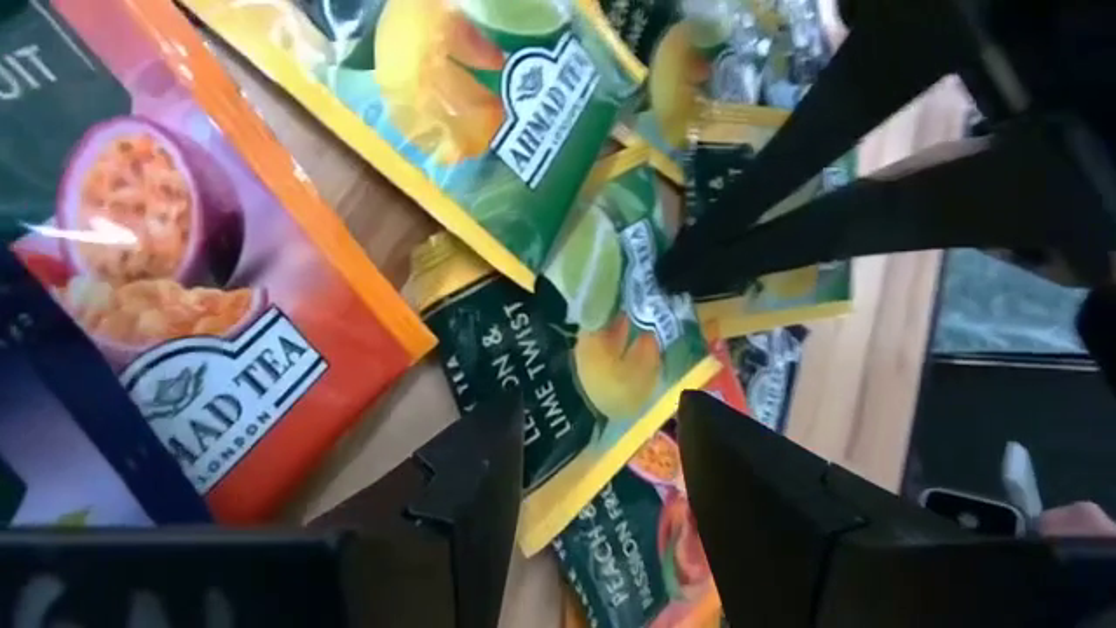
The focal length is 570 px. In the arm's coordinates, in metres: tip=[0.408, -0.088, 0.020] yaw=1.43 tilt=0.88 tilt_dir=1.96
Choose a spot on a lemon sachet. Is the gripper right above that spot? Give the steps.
Lemon sachet: pixel (602, 332)
Where the gripper would land: (568, 413)
Offset right in the picture ≈ 0.010 m
Offset up in the picture ≈ 0.018 m
Picture right, in the arm's axes = (cos(yaw), sin(yaw)) = (cos(1.43), sin(1.43)) = (0.140, 0.990)
Picture up, in the arm's axes = (-sin(yaw), cos(yaw)) = (-0.990, 0.140)
Move = offset right * picture right + offset up * picture up = 0.010 * (0.140, 0.990) + 0.018 * (-0.990, 0.140) = (-0.016, 0.012) m
Target = tip + move = (0.408, -0.088) + (-0.016, 0.012) = (0.392, -0.076) m
Length of the move = sqrt((-0.016)^2 + 0.012^2) = 0.02000 m
Lined up (within 0.02 m)? 0.02000 >= 0.02, so no
